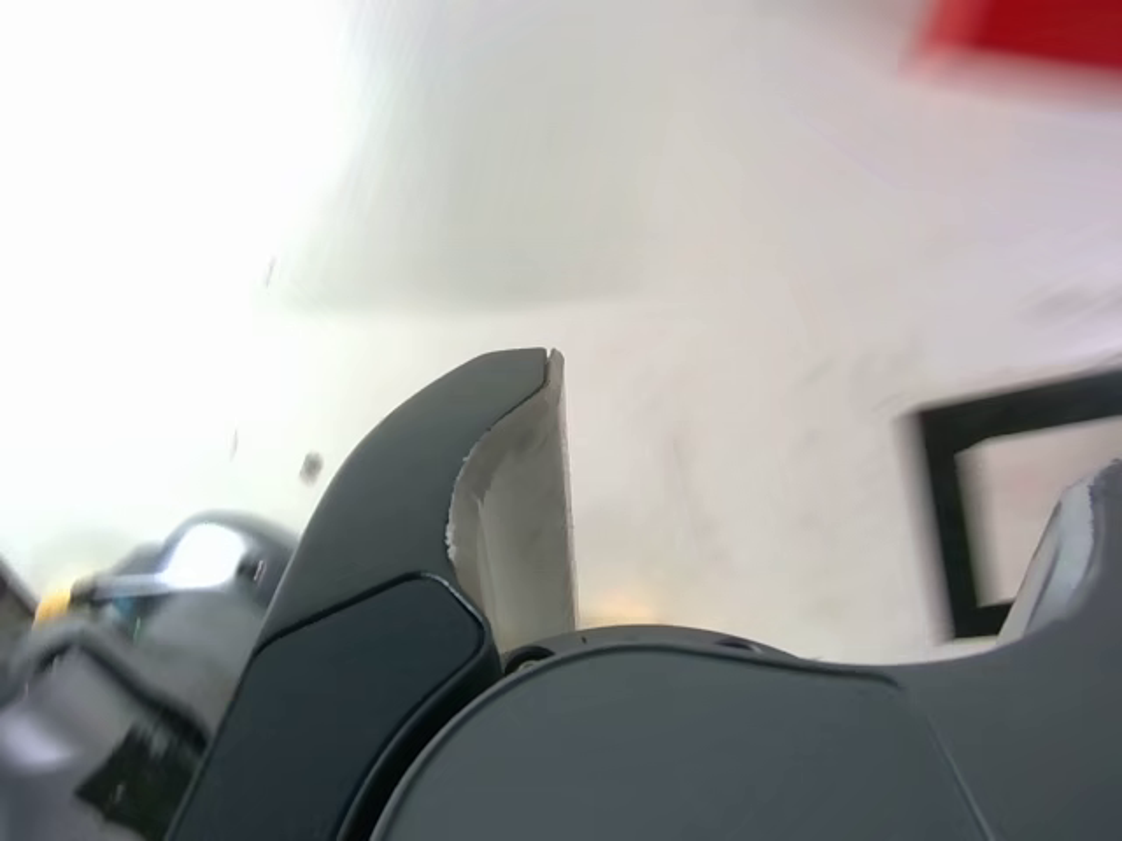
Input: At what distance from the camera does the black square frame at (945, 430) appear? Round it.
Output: 23 cm
